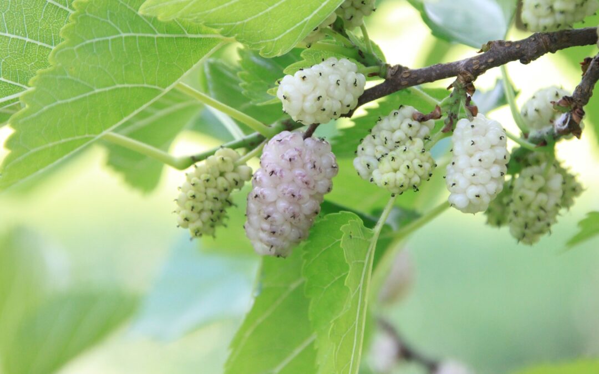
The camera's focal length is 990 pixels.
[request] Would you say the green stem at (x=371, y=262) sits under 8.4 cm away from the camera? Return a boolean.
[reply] False
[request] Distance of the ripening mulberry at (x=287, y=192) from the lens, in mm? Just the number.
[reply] 178
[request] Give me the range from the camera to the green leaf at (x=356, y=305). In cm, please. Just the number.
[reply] 17.7
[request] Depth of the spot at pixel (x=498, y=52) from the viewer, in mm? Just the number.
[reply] 177
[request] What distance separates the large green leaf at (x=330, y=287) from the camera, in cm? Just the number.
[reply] 18.5
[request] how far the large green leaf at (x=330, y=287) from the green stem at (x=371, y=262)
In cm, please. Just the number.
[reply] 0.9
